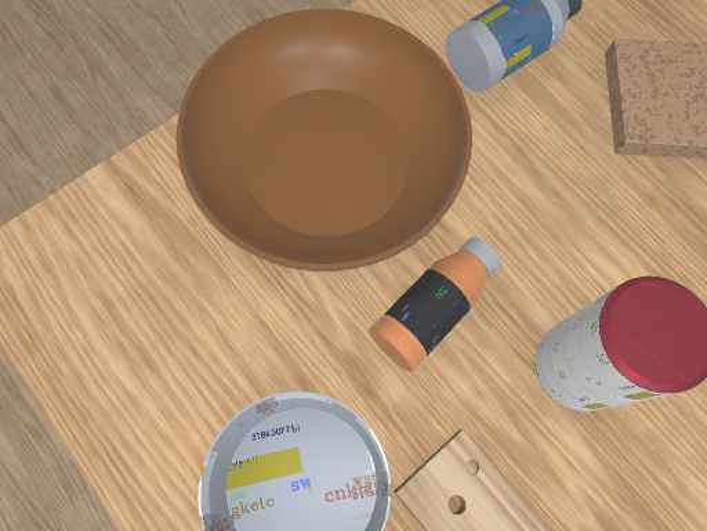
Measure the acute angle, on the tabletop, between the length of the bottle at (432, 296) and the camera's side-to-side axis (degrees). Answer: 46 degrees
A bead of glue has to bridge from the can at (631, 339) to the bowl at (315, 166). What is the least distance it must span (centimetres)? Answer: 11 centimeters
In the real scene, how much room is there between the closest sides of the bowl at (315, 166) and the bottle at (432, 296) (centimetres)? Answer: 2 centimeters
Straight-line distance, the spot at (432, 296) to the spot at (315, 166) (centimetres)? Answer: 15 centimeters
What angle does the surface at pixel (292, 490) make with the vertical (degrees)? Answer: 90 degrees
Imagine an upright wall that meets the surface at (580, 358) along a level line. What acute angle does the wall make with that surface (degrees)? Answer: 0 degrees
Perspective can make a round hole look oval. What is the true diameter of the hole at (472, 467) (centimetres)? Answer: 1 centimeter
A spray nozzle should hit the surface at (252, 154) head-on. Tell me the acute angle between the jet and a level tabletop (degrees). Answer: 89 degrees
